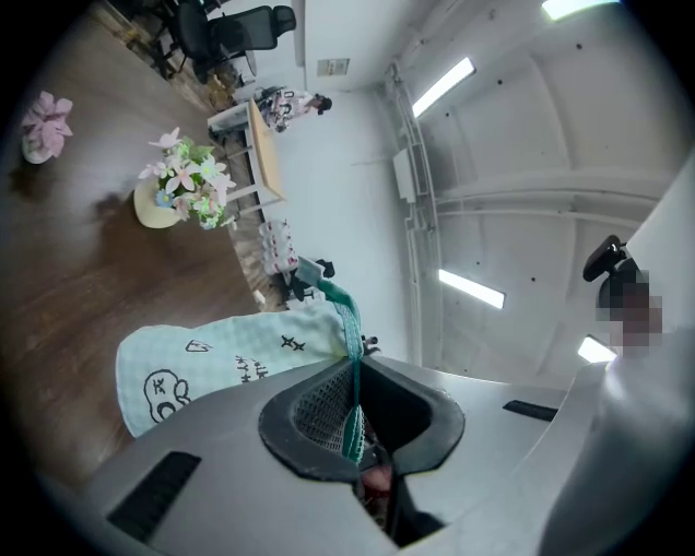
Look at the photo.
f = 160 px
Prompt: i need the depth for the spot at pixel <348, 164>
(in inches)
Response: 117.0 in

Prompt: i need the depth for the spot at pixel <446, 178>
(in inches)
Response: 99.4 in

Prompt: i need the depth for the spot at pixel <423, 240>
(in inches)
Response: 133.4 in

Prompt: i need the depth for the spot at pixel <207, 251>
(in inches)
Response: 16.7 in

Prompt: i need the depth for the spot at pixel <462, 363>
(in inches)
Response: 140.3 in

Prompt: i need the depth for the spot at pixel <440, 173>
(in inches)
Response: 102.4 in

